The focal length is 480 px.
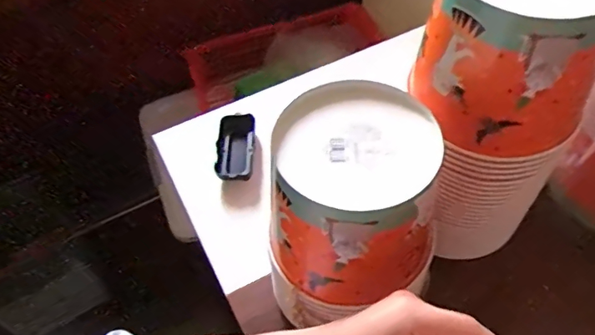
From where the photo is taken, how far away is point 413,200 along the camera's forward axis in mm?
339

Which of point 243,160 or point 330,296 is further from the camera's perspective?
point 243,160

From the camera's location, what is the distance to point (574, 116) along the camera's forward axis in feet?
1.31

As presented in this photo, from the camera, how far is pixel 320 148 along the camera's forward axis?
38.3cm

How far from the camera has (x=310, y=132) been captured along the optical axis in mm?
392

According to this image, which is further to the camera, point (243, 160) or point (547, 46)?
point (243, 160)

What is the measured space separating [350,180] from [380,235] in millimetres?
46

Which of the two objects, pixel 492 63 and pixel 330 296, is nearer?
pixel 492 63

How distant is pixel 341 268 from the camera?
38.7 cm

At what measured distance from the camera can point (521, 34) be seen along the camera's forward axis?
0.34 m

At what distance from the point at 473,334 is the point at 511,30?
20.7 cm

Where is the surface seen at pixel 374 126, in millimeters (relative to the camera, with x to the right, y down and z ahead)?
(62, -33, 392)

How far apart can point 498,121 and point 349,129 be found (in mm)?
123

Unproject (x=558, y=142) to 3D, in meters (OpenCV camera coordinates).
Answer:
(0.227, -0.022, 0.423)

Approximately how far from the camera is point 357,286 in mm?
409

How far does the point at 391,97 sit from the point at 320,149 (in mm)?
76

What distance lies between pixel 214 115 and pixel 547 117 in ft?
1.51

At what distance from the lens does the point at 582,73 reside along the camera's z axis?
0.37 meters

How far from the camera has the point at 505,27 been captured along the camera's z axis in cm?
34.3

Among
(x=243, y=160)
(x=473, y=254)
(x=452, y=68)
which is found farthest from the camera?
(x=243, y=160)

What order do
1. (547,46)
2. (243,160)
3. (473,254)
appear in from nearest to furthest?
1. (547,46)
2. (473,254)
3. (243,160)

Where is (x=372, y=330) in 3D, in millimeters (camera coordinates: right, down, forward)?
(45, 97, 290)

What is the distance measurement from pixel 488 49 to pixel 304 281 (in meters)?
0.24
